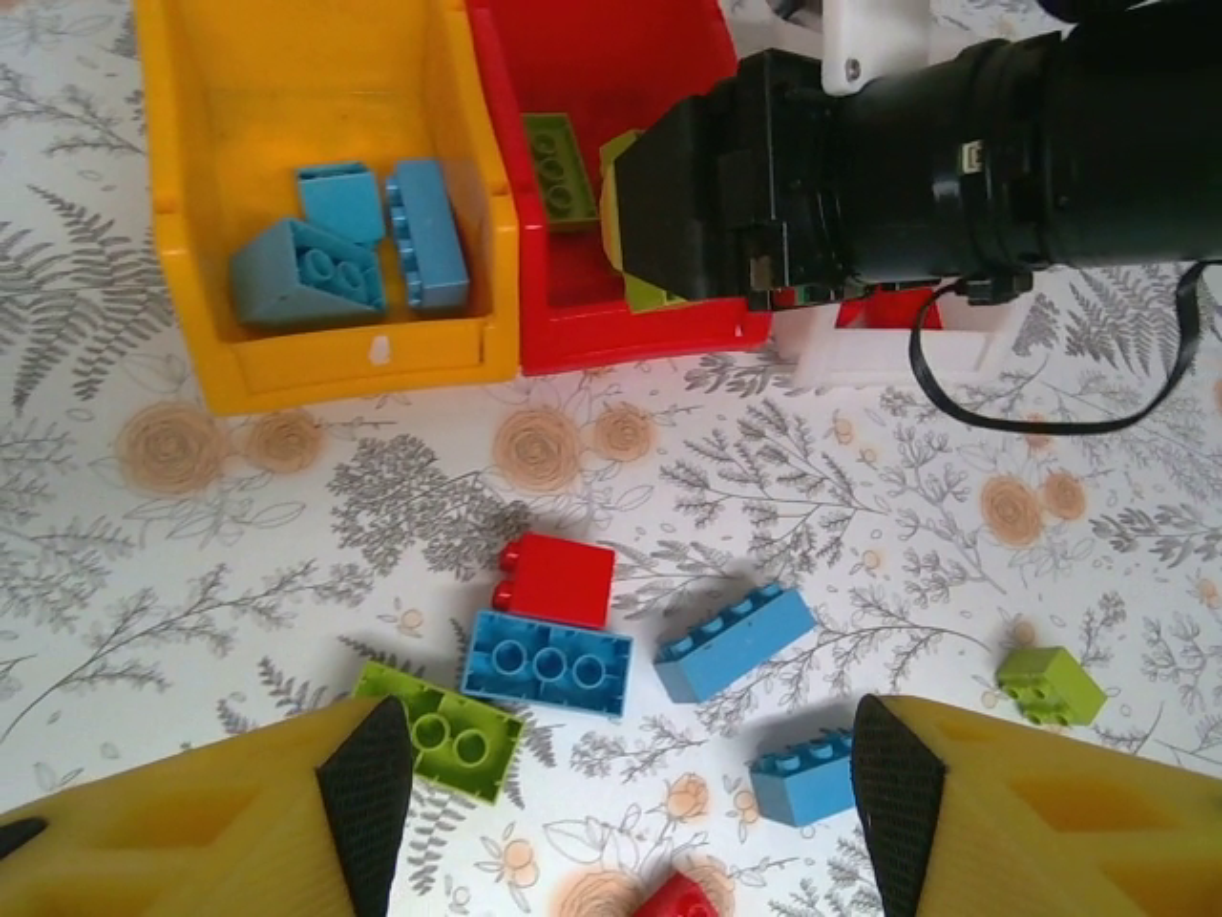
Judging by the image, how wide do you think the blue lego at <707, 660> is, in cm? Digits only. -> 2.5
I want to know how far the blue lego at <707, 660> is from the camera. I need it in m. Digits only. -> 0.298
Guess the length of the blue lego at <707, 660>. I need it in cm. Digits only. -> 6.8
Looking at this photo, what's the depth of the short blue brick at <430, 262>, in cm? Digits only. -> 31.1
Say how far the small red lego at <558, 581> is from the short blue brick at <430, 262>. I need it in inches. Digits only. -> 5.6
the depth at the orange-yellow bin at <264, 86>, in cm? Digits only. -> 34.5
